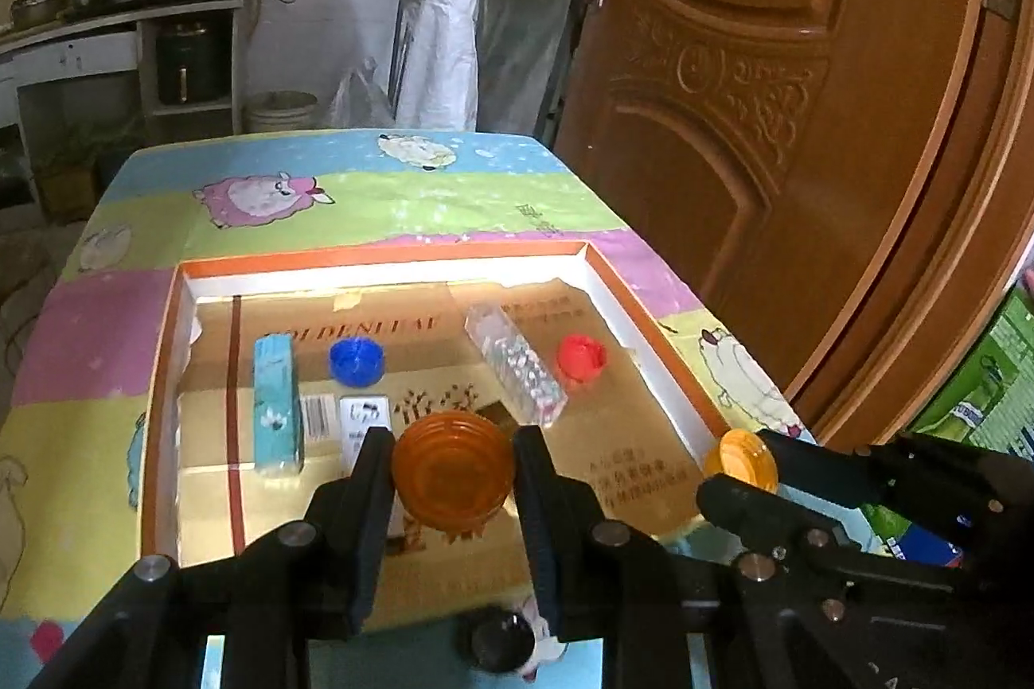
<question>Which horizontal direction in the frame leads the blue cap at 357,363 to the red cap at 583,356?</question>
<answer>right</answer>
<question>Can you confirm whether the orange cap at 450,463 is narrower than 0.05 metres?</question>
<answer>yes</answer>
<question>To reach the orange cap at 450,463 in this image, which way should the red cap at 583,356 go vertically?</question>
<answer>down</answer>
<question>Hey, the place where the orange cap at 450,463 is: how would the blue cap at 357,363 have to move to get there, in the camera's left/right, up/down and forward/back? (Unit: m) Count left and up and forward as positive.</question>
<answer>-0.051, -0.010, -0.142</answer>
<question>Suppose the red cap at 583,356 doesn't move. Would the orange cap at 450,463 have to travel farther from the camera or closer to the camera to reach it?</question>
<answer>farther</answer>
